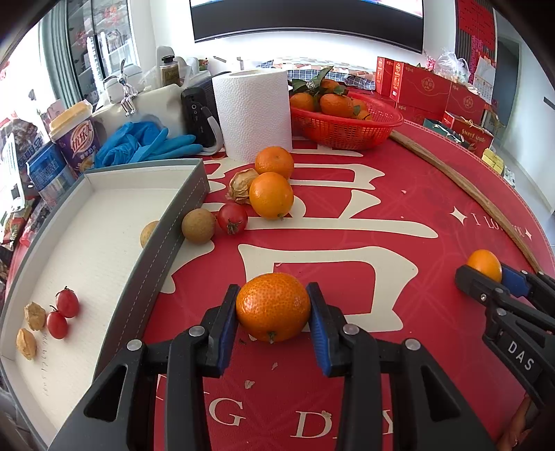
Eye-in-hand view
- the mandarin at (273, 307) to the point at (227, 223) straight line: 77 mm
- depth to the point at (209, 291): 133 mm
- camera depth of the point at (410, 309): 113 mm
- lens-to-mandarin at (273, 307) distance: 90 mm
